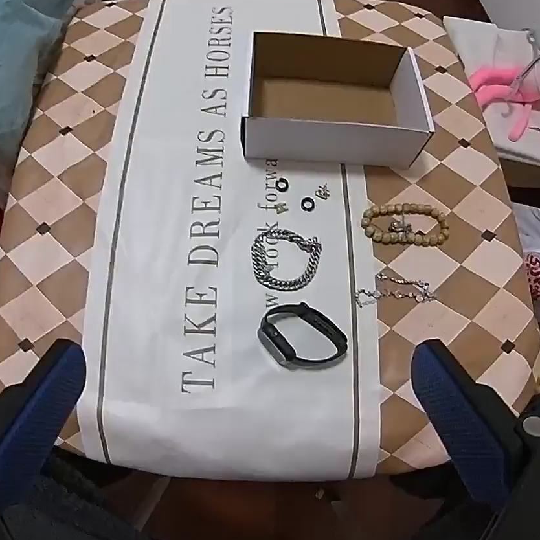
the black smartwatch seen at (x=269, y=336) width, estimated - 2.9 in.
point-to-point distance the black smartwatch seen at (x=269, y=336)–the cardboard box seen at (x=327, y=100) - 10.5 in.
viewer distance to the black smartwatch seen at (x=269, y=336) - 13.0 in.
the cardboard box seen at (x=327, y=100) distance from lens - 16.9 in.
